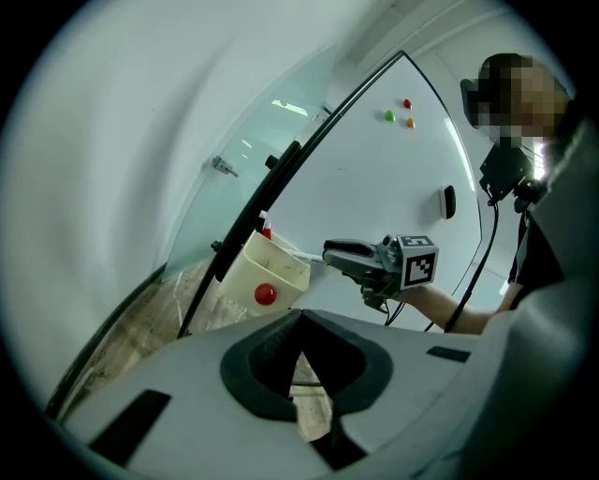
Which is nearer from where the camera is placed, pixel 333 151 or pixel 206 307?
pixel 333 151

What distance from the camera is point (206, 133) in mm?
513

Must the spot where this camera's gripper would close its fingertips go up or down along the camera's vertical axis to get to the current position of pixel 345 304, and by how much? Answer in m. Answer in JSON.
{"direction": "down", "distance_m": 0.137}

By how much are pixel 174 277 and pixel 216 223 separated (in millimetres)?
639

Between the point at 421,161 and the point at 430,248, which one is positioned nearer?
the point at 430,248

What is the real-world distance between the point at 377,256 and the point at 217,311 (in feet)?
4.260

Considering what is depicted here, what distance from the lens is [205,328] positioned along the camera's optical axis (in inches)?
32.77

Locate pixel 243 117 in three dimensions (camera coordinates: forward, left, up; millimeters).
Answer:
(669, 340, 741)

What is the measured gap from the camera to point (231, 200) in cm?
100.1

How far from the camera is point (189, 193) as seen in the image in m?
0.727

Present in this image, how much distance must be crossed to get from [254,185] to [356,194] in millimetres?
974

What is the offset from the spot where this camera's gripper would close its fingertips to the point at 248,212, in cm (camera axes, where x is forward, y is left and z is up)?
(13.6, 10.1, 10.2)

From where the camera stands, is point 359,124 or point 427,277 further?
point 359,124

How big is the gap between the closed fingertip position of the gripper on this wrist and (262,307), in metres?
0.129

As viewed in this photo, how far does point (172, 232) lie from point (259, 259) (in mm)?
955

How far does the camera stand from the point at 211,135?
55.7cm

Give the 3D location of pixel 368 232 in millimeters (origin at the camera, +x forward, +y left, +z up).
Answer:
(321, -166, 15)

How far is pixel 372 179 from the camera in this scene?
0.282 metres

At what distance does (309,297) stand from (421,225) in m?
0.398

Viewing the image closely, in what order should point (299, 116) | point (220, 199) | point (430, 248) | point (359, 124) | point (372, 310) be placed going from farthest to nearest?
point (299, 116), point (220, 199), point (372, 310), point (359, 124), point (430, 248)

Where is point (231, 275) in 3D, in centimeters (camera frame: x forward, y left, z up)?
(18.5, 9.6, -5.1)

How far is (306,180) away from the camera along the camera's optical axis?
26.0 cm

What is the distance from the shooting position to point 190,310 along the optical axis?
0.969ft

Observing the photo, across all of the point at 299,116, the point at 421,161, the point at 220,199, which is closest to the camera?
the point at 421,161

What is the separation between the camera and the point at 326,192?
27.4 cm

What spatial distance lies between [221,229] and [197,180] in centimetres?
45.1

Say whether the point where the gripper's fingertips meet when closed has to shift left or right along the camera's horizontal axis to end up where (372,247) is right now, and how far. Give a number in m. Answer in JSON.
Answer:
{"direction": "right", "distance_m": 0.134}
